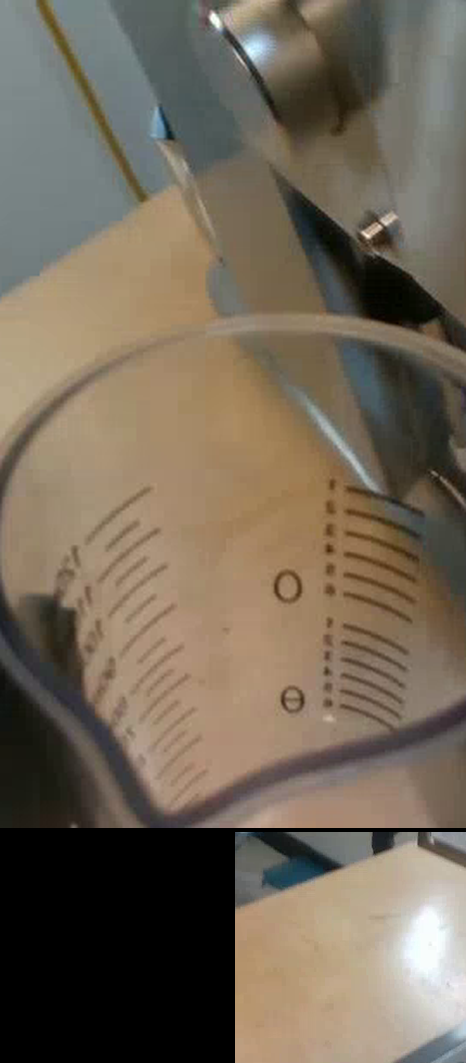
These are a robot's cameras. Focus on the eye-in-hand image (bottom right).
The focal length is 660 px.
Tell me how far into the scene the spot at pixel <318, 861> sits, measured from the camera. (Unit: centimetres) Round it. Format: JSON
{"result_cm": 233}
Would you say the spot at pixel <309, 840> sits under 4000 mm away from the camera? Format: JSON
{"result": true}
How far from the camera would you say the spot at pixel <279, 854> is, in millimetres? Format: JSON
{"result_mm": 2503}
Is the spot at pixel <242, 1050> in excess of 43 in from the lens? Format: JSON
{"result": false}
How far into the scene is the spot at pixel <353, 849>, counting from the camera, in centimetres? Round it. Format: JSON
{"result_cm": 217}
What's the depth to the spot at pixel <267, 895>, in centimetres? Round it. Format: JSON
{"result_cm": 224}
